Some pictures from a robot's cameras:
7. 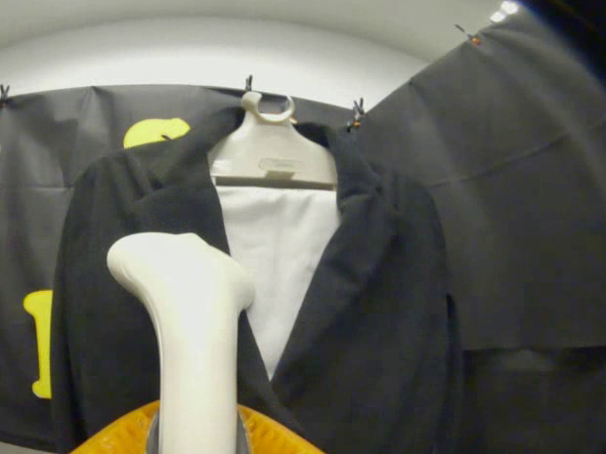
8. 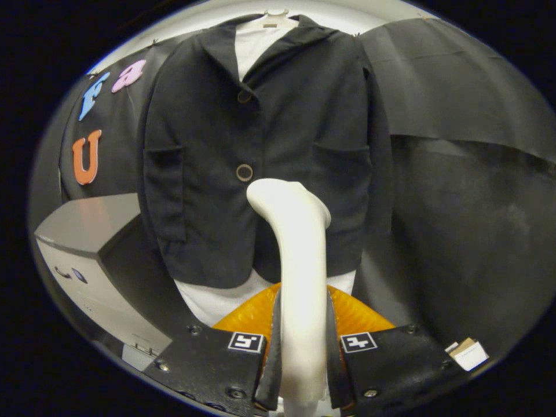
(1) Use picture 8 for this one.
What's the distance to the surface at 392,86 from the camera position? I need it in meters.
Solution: Looks like 0.395 m.
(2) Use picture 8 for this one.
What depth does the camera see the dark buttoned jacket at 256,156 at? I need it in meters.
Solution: 0.245 m or so.
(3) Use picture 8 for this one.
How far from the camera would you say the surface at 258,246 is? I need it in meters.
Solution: 0.275 m from the camera.
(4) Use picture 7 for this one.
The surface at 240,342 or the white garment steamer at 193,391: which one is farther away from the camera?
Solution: The surface at 240,342 is deeper.
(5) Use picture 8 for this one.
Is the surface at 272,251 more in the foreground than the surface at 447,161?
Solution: Yes.
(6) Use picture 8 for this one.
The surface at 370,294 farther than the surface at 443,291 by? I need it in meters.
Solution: Something like 0.320 m.
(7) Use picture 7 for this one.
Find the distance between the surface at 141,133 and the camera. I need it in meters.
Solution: Estimated at 0.708 m.
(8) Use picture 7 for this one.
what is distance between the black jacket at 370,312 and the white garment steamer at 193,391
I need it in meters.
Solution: About 0.199 m.
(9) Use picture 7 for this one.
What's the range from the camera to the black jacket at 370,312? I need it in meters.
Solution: 0.266 m from the camera.
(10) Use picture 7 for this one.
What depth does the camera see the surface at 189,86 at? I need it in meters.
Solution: About 0.819 m from the camera.
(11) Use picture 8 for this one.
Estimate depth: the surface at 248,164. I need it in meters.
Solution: Estimated at 0.247 m.
